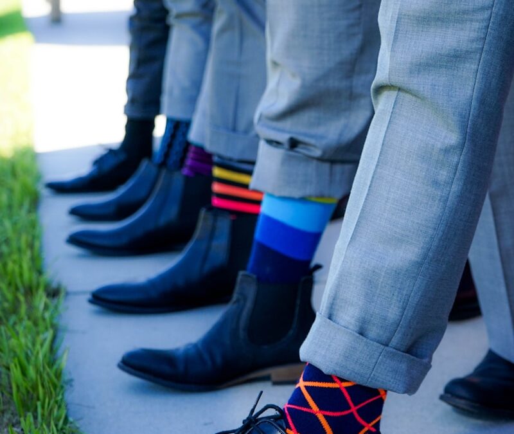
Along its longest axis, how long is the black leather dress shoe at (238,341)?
0.30 m

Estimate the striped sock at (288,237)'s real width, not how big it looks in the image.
0.10 m

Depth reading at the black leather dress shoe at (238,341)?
1.87 m

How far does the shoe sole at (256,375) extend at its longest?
0.29 m

